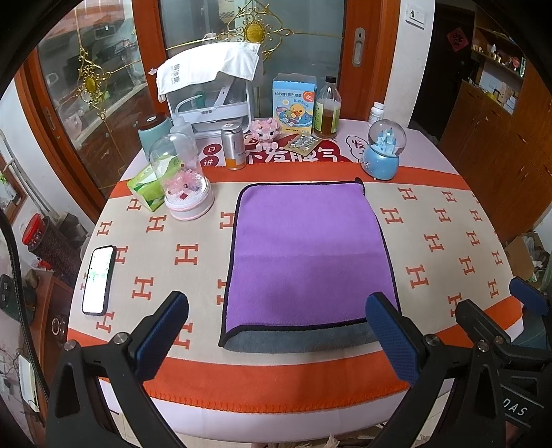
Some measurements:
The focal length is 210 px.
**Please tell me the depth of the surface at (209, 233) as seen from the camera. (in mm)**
398 mm.

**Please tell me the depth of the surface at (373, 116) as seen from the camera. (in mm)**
624 mm.

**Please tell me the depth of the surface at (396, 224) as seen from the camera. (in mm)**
406 mm.

